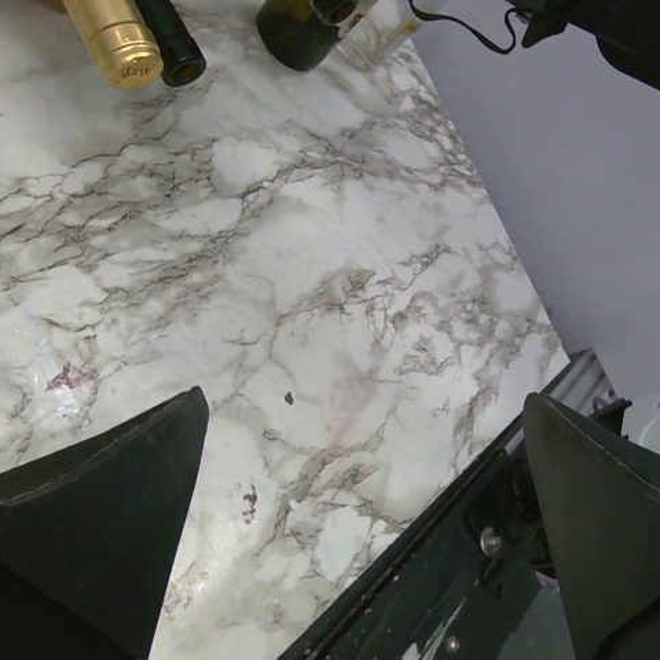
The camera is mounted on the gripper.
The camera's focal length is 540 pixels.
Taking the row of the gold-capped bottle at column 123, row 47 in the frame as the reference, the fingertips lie below it.
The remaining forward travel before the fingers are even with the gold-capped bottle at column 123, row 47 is 166 millimeters.
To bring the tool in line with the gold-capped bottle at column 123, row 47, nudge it left.
